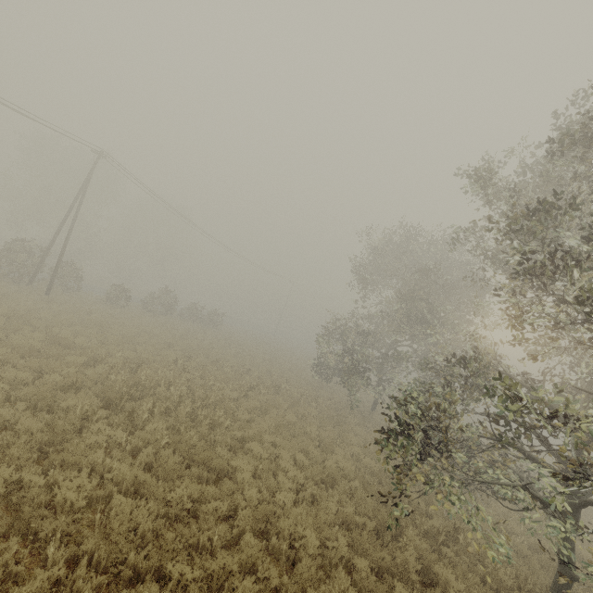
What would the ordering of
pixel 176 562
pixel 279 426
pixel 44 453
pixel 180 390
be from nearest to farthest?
pixel 176 562, pixel 44 453, pixel 180 390, pixel 279 426

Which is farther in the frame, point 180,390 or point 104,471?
point 180,390

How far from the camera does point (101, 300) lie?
27.8 meters

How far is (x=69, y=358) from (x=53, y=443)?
542cm

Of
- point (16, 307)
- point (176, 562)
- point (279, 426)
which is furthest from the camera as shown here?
point (16, 307)

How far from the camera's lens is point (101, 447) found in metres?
7.52

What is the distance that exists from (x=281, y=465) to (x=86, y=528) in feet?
17.9

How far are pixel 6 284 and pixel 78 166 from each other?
27.5 meters

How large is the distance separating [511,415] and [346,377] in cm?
1361

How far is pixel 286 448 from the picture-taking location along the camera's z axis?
11.0 m

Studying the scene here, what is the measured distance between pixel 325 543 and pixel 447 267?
724 inches

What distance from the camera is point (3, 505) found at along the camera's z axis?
541cm

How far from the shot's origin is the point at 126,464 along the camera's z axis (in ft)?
24.0

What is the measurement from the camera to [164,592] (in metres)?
4.48

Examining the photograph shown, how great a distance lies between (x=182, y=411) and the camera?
9703mm

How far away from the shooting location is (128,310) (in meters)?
28.9

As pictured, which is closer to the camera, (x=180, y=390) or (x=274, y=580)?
(x=274, y=580)

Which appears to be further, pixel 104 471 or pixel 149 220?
pixel 149 220

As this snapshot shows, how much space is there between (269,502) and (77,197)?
25550 mm

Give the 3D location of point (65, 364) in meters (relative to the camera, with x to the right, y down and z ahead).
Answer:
(-9.15, 2.70, 11.73)

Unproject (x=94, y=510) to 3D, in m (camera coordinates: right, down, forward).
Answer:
(-4.02, 4.28, 5.91)

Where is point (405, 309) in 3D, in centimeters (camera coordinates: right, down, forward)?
(662, 76, 1803)
